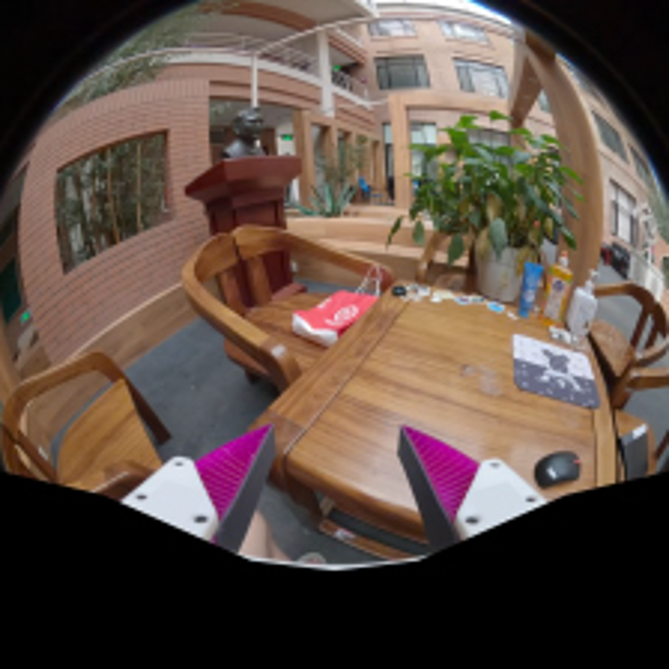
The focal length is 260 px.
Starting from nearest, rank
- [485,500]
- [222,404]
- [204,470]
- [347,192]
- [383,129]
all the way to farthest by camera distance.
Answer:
[485,500] < [204,470] < [222,404] < [347,192] < [383,129]

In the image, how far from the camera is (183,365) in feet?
4.769

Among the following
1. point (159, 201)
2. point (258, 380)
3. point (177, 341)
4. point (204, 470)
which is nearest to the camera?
point (204, 470)

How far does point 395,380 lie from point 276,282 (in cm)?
162.9

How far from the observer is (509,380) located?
422 millimetres

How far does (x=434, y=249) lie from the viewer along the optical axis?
3.724ft

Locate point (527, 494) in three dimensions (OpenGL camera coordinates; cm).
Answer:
(7.3, -6.1, -6.2)

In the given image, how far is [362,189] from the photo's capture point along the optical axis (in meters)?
6.079

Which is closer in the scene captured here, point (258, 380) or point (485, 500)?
point (485, 500)

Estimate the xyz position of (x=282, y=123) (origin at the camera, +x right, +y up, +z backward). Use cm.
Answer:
(-140.3, 558.4, -513.3)

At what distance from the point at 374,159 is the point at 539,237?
723.2cm

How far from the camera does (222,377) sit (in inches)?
53.49

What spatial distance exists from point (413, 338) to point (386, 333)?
0.207 ft

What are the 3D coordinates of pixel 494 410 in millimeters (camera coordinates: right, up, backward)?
(271, -131, -370)

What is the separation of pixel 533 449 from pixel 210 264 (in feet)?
3.614

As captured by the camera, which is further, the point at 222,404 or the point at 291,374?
the point at 222,404

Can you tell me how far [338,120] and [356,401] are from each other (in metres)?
7.074

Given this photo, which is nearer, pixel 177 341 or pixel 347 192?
pixel 177 341

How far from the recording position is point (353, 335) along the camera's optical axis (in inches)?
22.90

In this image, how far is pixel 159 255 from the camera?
5.170ft

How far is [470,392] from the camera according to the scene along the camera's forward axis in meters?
0.413

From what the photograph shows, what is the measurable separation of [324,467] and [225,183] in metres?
1.411

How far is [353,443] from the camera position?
1.159 ft
